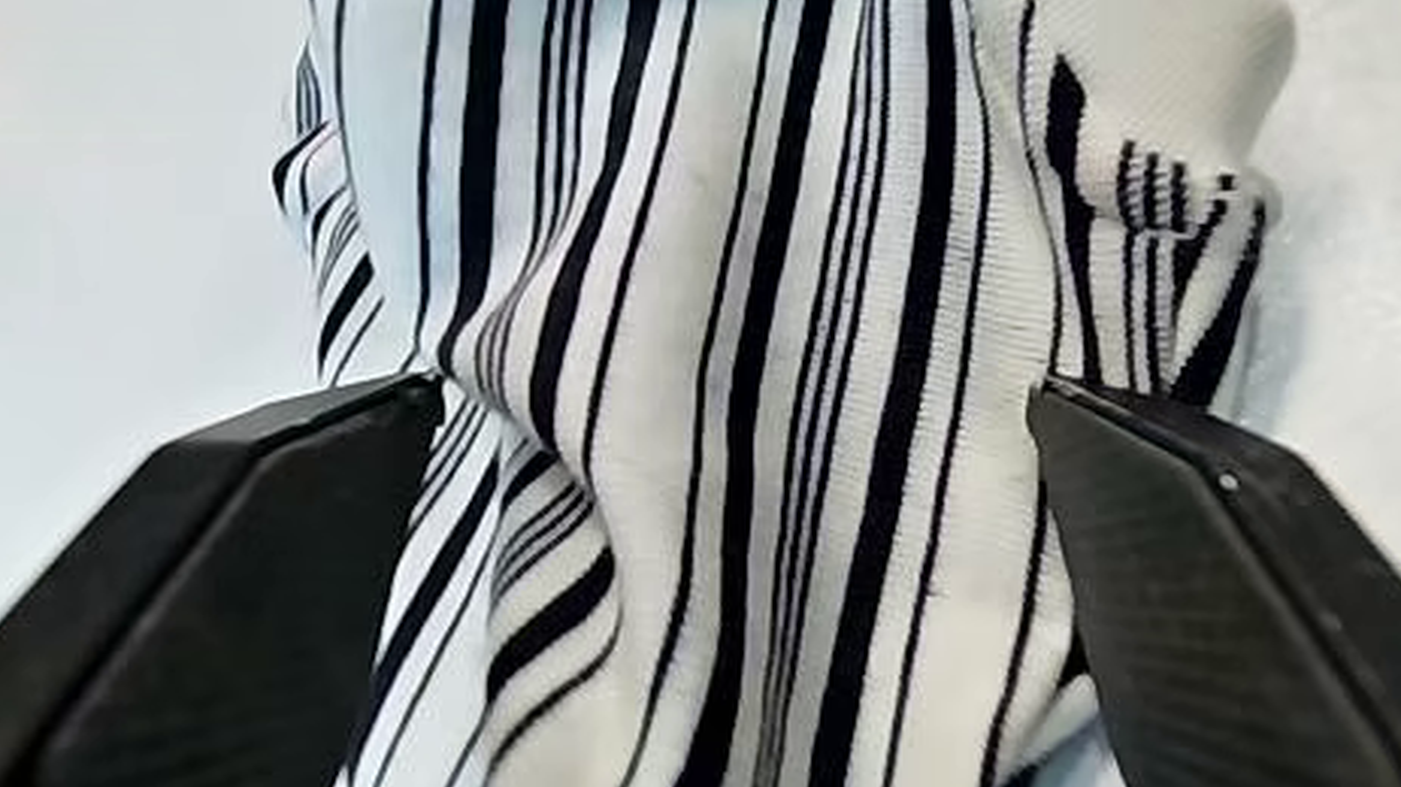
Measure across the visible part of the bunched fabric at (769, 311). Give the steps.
True span: about 12.3 cm
Edges: (322, 311), (1245, 311)
Span in pixels = 1245 - 322 = 923 px
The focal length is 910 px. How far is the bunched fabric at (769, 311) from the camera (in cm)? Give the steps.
Depth = focal length * true span / span in pixels = 910 * 12.3 / 923 = 12.1 cm
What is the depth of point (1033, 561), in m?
0.094
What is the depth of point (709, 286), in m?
0.116
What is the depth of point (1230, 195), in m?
0.096
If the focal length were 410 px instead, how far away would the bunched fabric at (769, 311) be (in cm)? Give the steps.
Depth = focal length * true span / span in pixels = 410 * 12.3 / 923 = 5.5 cm
